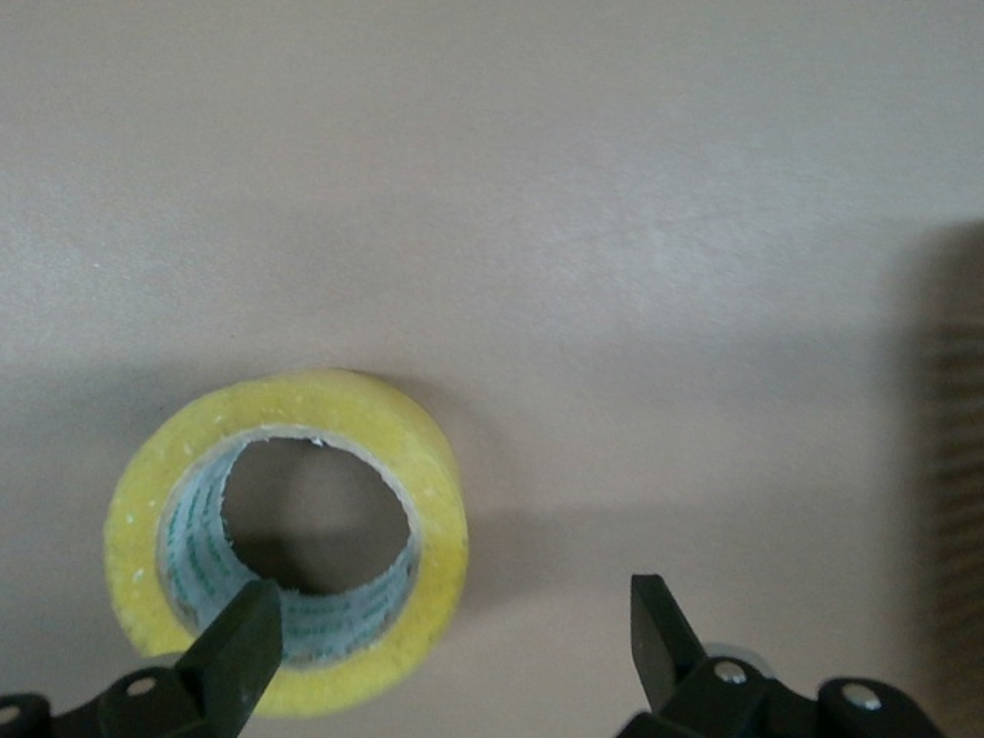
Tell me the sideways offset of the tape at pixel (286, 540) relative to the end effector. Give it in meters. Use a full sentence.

To be in line with the tape at pixel (286, 540), the fingertips should slide 0.070 meters to the left.

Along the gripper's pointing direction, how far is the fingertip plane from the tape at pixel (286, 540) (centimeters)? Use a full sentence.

The tape at pixel (286, 540) lies ahead of the gripper tips, along the gripper axis, by 6.6 centimeters.

